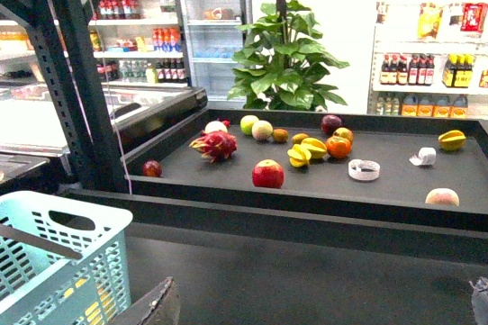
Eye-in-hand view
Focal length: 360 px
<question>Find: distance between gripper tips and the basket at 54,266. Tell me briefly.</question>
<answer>The basket at 54,266 lies roughly 43.3 centimetres from the fingertips.</answer>
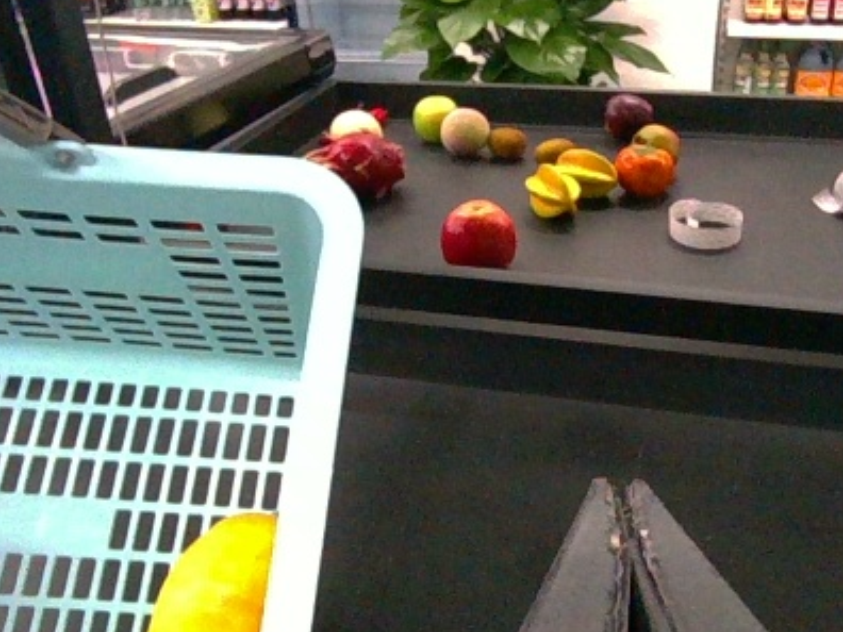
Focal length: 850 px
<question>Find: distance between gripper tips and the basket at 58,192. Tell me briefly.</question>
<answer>The basket lies roughly 35.6 centimetres from the fingertips.</answer>
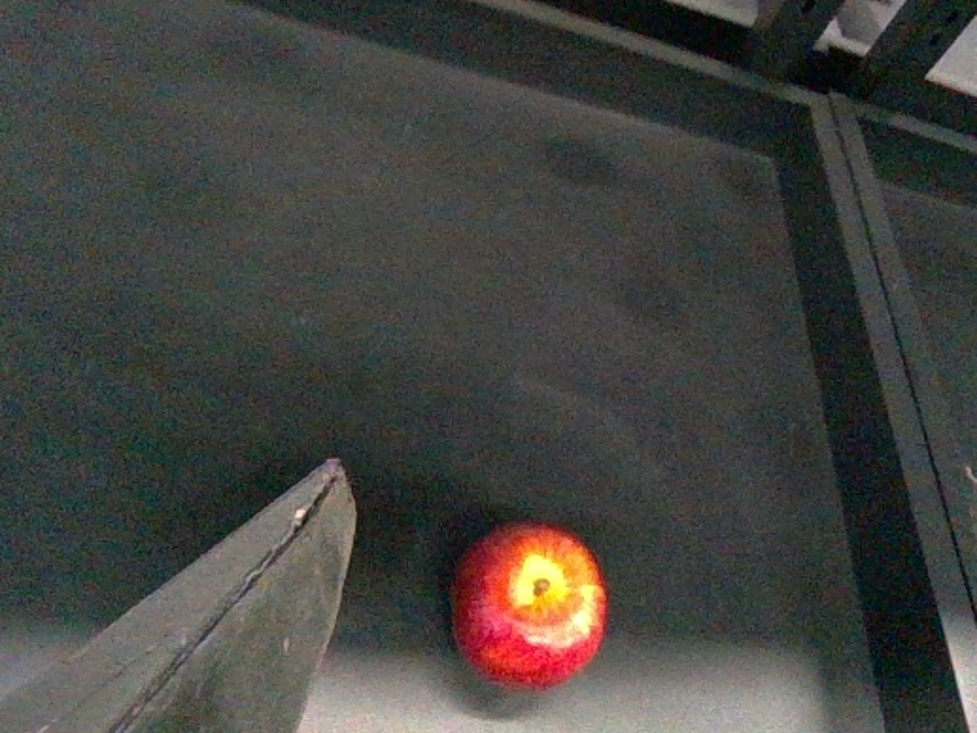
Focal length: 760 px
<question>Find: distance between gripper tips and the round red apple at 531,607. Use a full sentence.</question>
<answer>The round red apple at 531,607 lies roughly 28.5 centimetres from the fingertips.</answer>
